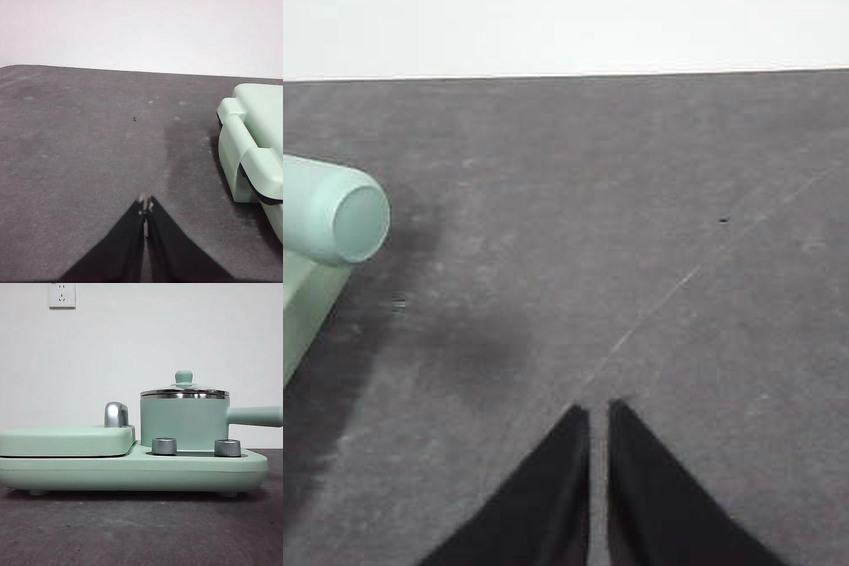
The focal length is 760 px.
| the surface at [468, 273] depth from viewpoint | 42cm |
| the surface at [790, 90] depth from viewpoint | 66cm |
| the surface at [547, 551] depth from viewpoint | 8cm |
| the surface at [760, 492] depth from viewpoint | 28cm |
| the surface at [755, 212] depth from viewpoint | 47cm |
